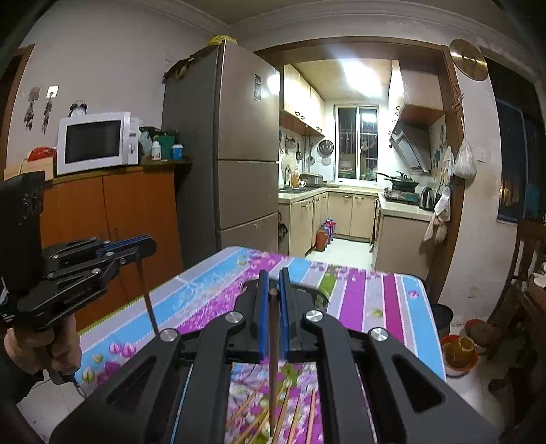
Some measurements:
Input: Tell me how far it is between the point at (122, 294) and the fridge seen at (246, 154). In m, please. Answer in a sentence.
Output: Going straight from the point at (122, 294) to the fridge seen at (246, 154) covers 0.972 metres.
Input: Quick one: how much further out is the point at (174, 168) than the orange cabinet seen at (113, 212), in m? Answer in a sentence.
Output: The extra depth of the point at (174, 168) over the orange cabinet seen at (113, 212) is 0.372 metres.
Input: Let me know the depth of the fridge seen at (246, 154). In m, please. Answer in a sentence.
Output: The fridge seen at (246, 154) sits 1.086 metres from the camera.
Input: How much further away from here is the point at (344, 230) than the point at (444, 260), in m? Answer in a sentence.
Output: The depth of the point at (344, 230) exceeds that of the point at (444, 260) by 2.008 metres.
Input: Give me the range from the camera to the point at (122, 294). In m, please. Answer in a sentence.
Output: The distance from the camera to the point at (122, 294) is 0.765 metres.
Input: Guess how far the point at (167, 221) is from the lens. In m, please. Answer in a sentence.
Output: Judging by eye, the point at (167, 221) is 1.005 metres from the camera.
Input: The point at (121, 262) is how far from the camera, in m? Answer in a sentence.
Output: The estimated depth of the point at (121, 262) from the camera is 0.138 metres.
